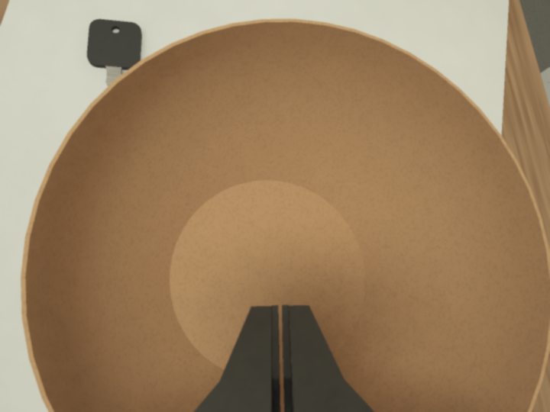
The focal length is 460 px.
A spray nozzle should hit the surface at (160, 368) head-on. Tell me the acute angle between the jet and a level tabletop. approx. 36 deg
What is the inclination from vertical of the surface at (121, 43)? approx. 90 deg
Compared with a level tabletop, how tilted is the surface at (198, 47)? approx. 86 deg
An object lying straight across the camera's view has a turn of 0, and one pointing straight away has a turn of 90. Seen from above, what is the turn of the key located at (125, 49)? approx. 90 deg
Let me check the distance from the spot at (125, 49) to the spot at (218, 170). approx. 8 cm
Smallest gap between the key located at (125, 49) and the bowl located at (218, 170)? approx. 5 cm
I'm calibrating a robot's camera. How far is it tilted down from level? approx. 74 deg
